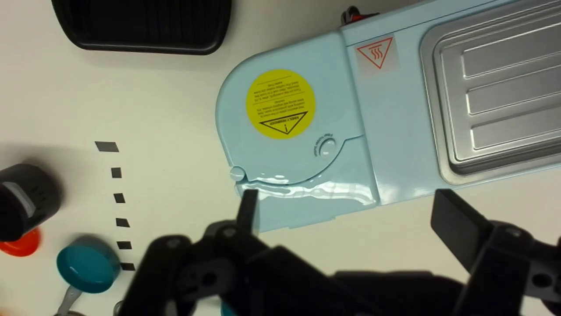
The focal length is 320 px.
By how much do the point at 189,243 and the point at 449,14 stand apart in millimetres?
277

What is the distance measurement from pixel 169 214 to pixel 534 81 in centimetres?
55.7

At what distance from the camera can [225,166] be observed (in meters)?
0.552

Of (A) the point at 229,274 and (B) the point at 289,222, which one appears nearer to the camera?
(A) the point at 229,274

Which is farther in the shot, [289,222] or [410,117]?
[289,222]

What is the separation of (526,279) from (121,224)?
2.116 feet

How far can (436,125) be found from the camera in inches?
11.68

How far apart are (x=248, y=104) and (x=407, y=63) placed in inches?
5.74

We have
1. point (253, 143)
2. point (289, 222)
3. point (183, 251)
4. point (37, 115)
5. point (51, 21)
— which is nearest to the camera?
point (183, 251)

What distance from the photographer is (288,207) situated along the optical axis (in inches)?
13.11

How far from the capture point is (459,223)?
13.6 cm

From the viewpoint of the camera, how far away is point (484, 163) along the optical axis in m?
0.314

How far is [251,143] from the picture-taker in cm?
31.2

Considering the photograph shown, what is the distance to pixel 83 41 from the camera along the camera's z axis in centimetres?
47.4

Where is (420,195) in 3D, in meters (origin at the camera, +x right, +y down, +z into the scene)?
(0.137, 0.037, 0.320)

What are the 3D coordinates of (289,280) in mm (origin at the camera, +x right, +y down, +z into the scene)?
(2, 32, 85)

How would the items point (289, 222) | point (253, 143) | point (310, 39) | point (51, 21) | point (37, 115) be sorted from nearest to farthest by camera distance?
point (310, 39) → point (253, 143) → point (289, 222) → point (51, 21) → point (37, 115)

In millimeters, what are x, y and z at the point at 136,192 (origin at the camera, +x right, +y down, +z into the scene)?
(-264, 61, 582)

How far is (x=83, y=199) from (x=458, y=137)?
616 millimetres

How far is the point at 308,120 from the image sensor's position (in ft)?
0.981

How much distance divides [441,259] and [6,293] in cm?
89.4

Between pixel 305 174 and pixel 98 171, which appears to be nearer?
pixel 305 174

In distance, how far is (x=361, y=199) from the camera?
322 mm
